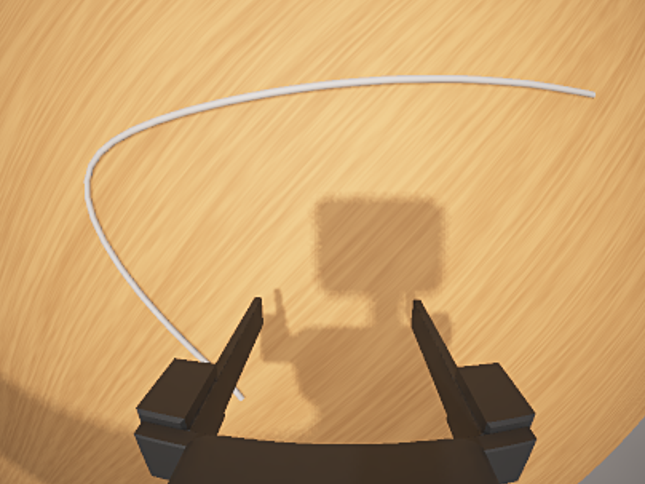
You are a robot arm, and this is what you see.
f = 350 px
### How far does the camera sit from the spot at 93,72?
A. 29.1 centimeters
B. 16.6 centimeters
B.

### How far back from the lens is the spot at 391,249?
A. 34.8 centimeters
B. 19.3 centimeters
B.

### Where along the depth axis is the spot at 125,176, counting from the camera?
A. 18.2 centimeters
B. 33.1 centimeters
A.

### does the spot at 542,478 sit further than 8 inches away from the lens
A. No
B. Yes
B.

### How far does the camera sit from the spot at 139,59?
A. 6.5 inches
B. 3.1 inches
A.

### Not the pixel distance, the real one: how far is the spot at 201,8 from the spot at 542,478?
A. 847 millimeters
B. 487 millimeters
B.

